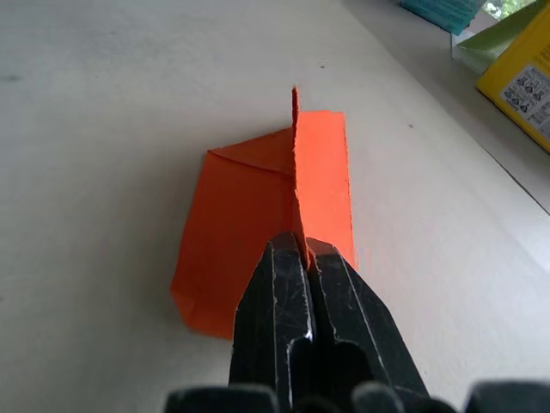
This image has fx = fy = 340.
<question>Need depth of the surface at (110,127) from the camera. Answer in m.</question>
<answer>0.142 metres</answer>
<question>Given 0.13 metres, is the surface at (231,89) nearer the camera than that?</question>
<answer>no</answer>
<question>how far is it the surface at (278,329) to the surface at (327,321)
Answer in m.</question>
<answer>0.009 metres</answer>
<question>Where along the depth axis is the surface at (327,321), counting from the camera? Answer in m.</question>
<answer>0.061 metres</answer>
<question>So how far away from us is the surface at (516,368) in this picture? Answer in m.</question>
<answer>0.140 metres</answer>
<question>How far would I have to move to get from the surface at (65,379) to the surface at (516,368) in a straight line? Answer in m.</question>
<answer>0.167 metres</answer>
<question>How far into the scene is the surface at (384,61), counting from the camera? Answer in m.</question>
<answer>0.285 metres</answer>
